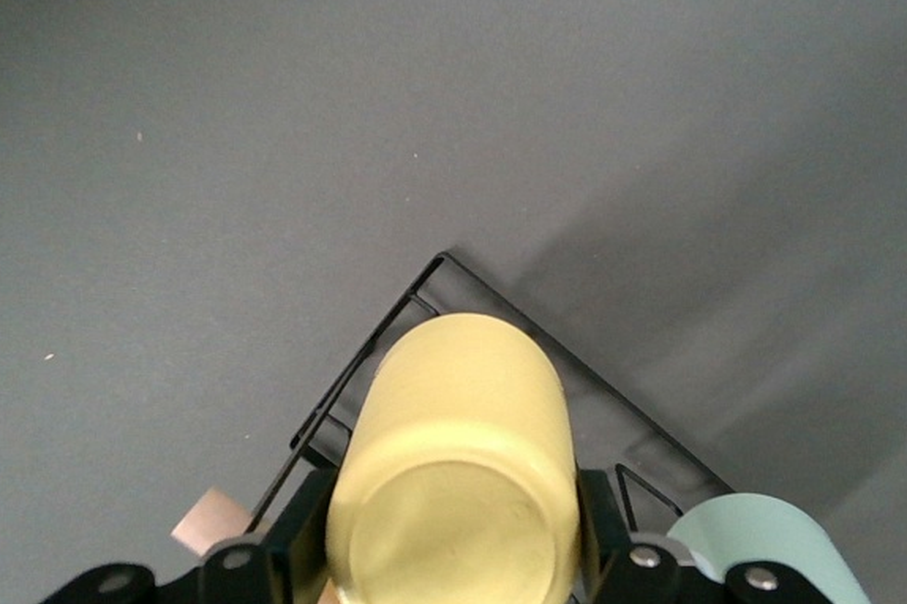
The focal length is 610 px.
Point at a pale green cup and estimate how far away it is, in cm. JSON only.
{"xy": [765, 528], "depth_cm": 23.7}
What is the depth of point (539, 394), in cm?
16.2
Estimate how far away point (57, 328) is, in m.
0.316
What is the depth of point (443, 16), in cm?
29.0
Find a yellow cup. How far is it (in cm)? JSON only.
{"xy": [457, 497], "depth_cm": 13.1}
